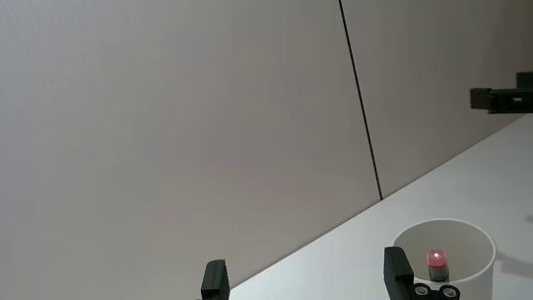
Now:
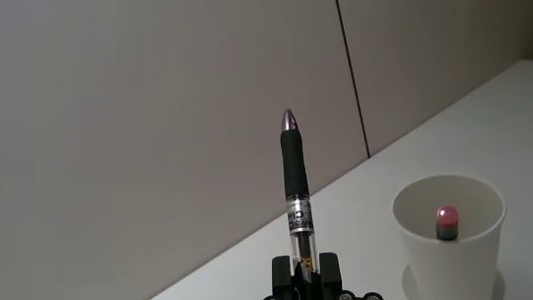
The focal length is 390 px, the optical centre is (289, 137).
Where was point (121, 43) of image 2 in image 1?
[153, 132]
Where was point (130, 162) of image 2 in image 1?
[151, 234]
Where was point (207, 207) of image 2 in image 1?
hidden
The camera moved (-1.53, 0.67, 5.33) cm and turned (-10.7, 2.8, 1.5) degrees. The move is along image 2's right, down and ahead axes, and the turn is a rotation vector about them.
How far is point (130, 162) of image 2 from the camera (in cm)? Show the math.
In image 1: (151, 234)
Lens distortion: small
Without the rotation = (151, 234) rotated by (10.7, -2.8, -1.5) degrees = (135, 164)
Shift in x = 135 - 130 = 5 px, too small to triangulate
Estimated depth ≈ 39.7 cm
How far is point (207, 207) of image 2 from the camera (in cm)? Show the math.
In image 1: hidden, so can't triangulate
Estimated depth ≈ 46.5 cm
